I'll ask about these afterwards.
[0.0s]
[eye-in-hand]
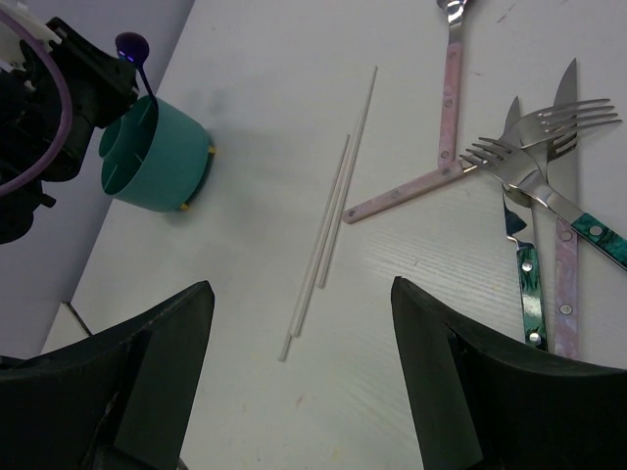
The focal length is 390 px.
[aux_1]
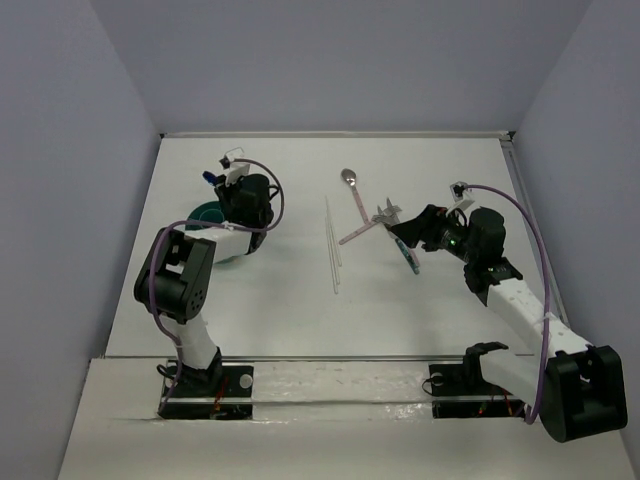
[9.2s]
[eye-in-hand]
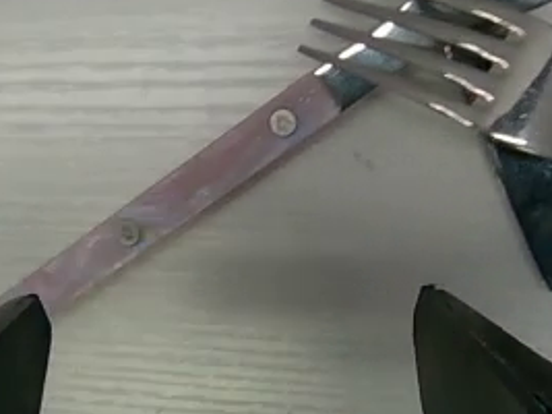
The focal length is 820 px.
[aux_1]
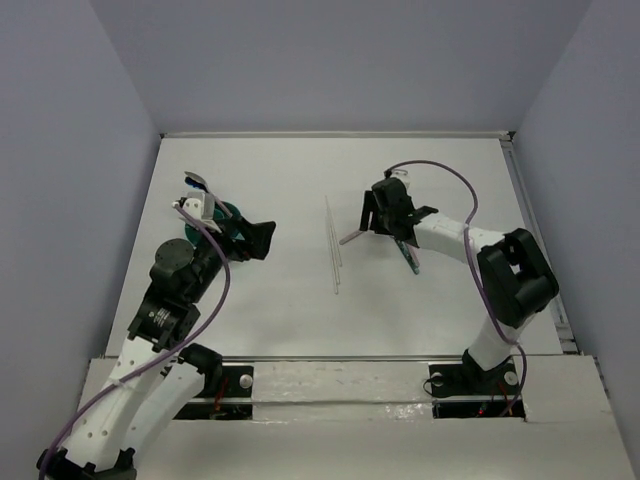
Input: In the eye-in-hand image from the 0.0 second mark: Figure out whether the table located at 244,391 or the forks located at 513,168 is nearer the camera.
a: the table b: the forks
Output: b
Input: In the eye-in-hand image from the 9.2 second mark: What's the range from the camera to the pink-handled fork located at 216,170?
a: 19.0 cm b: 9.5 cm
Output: a
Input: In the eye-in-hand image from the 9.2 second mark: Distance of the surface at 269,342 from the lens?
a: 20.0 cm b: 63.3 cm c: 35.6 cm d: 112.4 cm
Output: a
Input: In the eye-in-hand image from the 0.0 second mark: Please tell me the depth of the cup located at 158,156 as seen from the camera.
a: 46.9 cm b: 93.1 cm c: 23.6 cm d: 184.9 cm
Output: a
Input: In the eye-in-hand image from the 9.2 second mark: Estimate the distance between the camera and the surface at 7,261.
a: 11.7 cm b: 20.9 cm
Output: b
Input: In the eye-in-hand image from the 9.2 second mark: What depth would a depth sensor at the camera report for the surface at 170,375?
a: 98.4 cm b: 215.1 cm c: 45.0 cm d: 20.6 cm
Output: d
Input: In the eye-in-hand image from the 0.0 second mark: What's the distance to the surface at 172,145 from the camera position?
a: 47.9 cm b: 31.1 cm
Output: a
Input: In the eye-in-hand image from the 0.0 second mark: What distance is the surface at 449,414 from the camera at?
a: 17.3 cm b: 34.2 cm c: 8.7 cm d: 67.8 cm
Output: c
